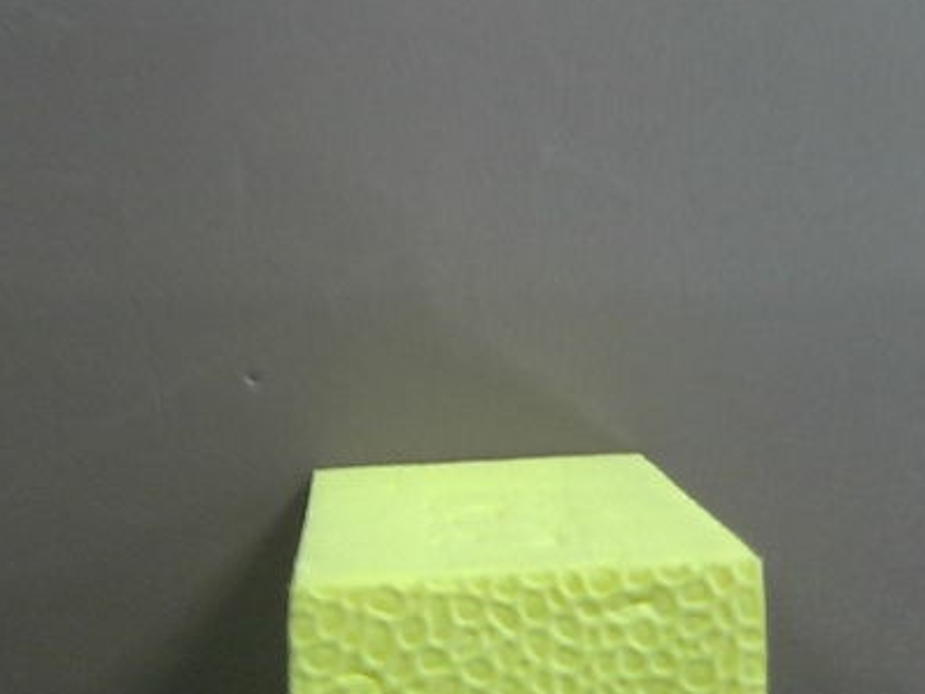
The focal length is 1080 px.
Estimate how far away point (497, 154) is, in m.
0.202
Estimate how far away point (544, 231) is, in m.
0.202
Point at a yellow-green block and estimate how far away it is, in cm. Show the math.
Position in the image: (551, 602)
Endpoints: (292, 600), (763, 600)
Span in the image = 763 - 292 = 471 px
Physical span ≈ 6.1 cm
Distance = focal length · physical span / span in the image = 1080 · 6.1 / 471 = 14.0 cm
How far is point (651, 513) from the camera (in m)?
0.164
